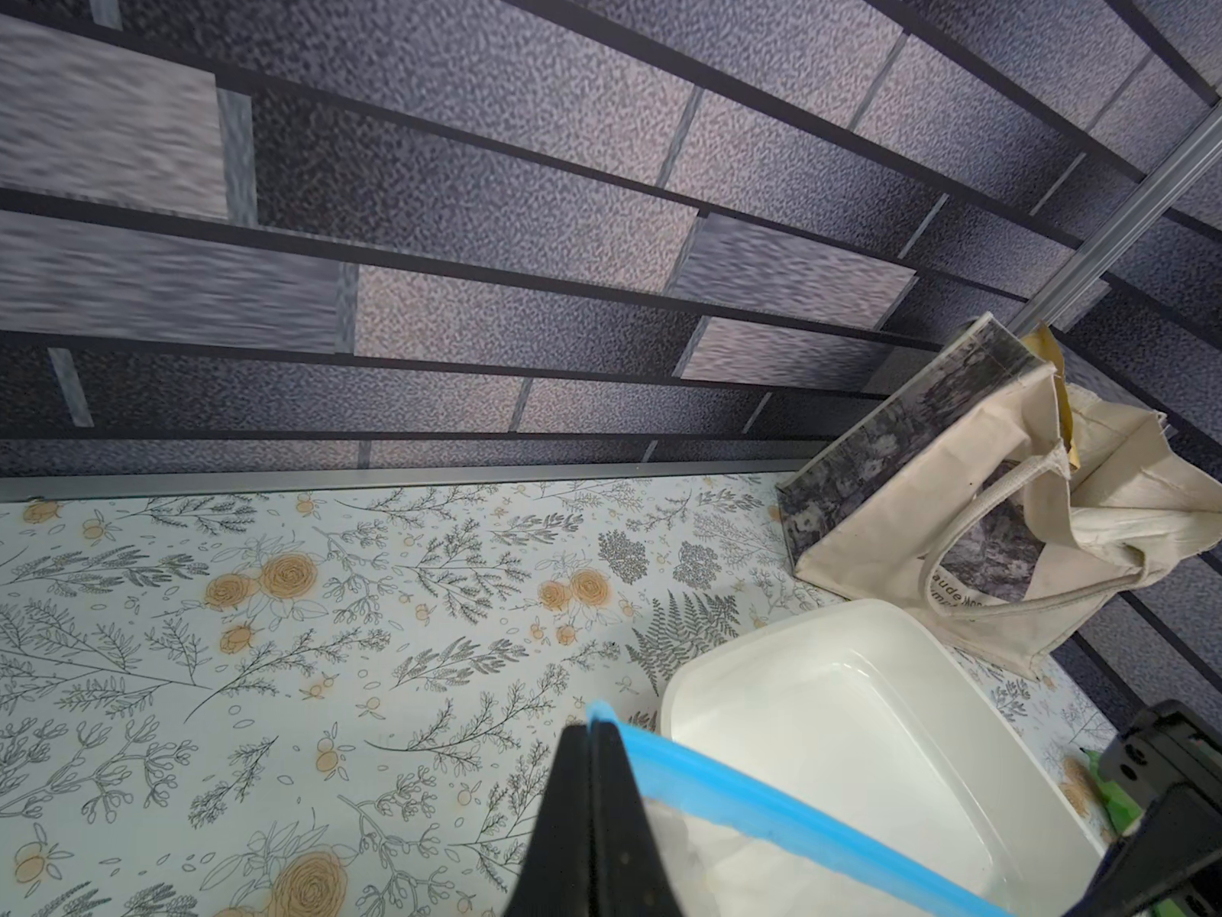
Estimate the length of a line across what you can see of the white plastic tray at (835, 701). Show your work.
Physical size ~ 34.0 cm
Edge pixels: (726, 643), (1085, 827)
Apparent size = sqrt((1085 - 726)**2 + (827 - 643)**2) = 403 px
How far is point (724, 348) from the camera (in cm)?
61.3
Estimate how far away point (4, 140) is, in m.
0.279
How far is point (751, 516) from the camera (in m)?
0.675
